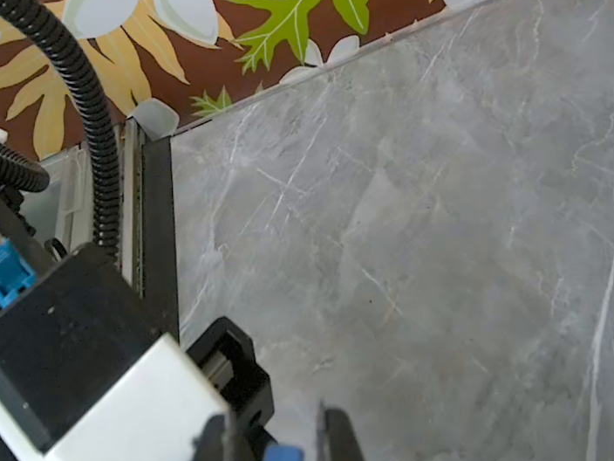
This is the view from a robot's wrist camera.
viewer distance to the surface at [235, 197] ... 55.8 centimetres
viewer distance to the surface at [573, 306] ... 41.4 centimetres
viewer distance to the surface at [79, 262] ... 12.3 centimetres
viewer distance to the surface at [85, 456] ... 11.4 centimetres
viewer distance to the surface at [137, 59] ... 61.6 centimetres
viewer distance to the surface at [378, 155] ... 53.1 centimetres
